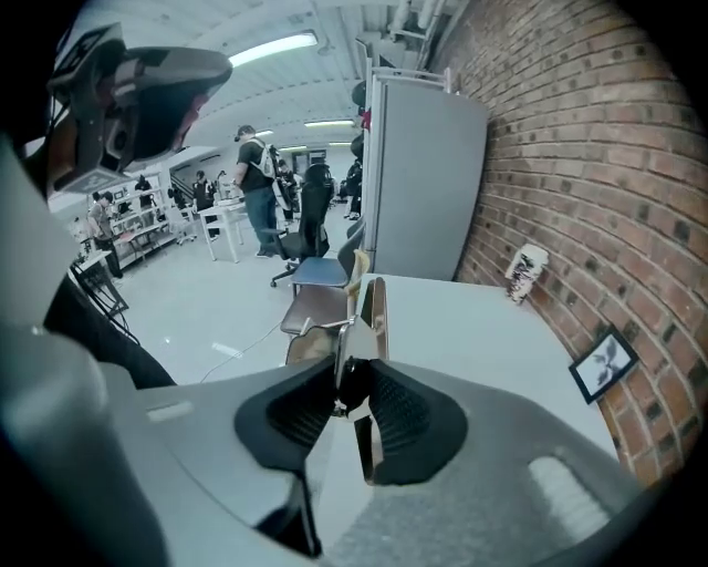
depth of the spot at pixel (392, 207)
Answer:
approx. 0.74 m
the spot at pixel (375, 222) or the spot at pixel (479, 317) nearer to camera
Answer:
the spot at pixel (479, 317)
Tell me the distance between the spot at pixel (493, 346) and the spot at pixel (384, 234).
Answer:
approx. 0.65 m
